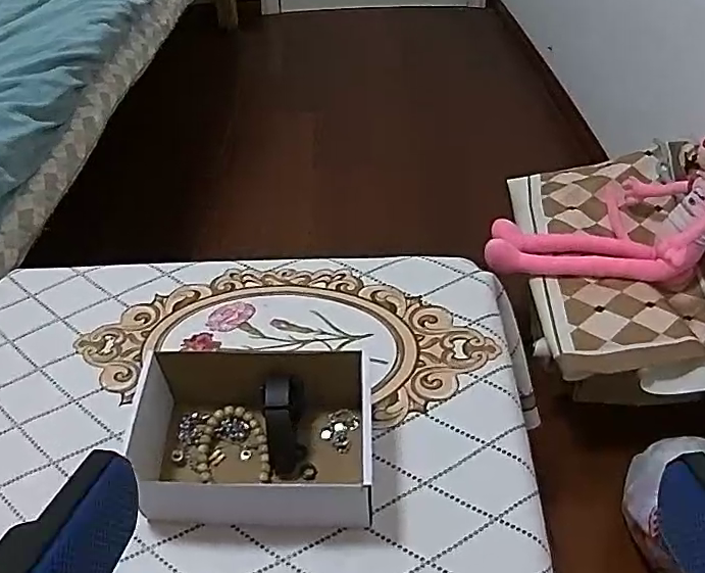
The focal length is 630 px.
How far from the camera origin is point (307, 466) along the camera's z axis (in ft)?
1.61

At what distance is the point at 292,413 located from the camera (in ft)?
1.60

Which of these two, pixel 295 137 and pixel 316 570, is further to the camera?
pixel 295 137

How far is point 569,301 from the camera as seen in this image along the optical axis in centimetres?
93.1

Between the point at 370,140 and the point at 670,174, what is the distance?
86.7cm

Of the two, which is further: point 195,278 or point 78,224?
point 78,224

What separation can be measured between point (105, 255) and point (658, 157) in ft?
3.95

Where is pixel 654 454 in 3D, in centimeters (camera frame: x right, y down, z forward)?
(45.7, 25.9, 86.0)

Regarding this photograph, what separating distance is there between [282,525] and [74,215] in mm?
1294

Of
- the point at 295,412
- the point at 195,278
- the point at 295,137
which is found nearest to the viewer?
the point at 295,412

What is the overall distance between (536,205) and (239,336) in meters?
0.68

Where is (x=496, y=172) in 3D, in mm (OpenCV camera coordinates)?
(367, -294, 1572)

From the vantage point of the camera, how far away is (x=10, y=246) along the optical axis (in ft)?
2.45

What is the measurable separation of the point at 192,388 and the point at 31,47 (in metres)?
0.71

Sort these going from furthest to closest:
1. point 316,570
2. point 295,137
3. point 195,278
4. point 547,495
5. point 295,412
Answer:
point 295,137 > point 547,495 > point 195,278 > point 295,412 > point 316,570

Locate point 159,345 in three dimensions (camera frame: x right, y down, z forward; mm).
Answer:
(-188, 57, 591)

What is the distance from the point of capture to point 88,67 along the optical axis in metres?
0.97

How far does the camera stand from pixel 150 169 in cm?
163.3

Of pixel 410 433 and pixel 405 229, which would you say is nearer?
pixel 410 433

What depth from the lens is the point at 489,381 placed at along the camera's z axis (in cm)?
54.7

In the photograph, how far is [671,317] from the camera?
868 mm

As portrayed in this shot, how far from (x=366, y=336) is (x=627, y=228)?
66.3cm

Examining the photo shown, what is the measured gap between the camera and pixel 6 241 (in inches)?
29.27
